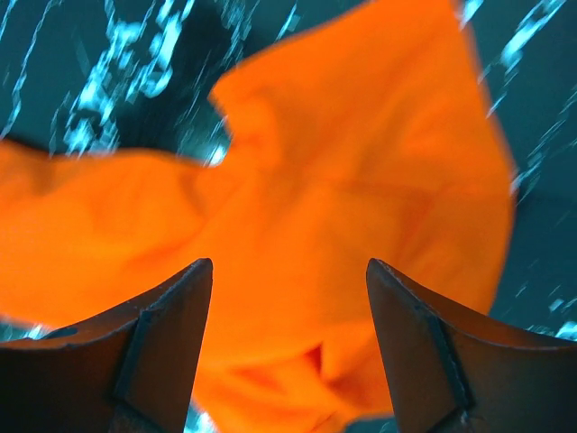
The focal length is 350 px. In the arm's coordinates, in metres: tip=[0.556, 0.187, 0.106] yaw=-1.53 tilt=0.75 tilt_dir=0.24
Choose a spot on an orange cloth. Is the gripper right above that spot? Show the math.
Orange cloth: pixel (367, 153)
Where the gripper would land: (308, 238)
Error right in the picture ≈ 0.034 m
Error up in the picture ≈ 0.050 m
Picture right, in the arm's axes = (cos(yaw), sin(yaw)) = (cos(-1.53), sin(-1.53)) = (0.041, -0.999)
Picture up, in the arm's axes = (-sin(yaw), cos(yaw)) = (0.999, 0.041)
Move = error right × picture right + error up × picture up = 0.034 × (0.041, -0.999) + 0.050 × (0.999, 0.041) = (0.051, -0.032) m
New position = tip + move = (0.556, 0.187) + (0.051, -0.032) = (0.607, 0.155) m
Distance to move = √(0.051² + (-0.032)²) = 0.060 m
Lined up (within 0.02 m)? 0.060 ≥ 0.02, so no
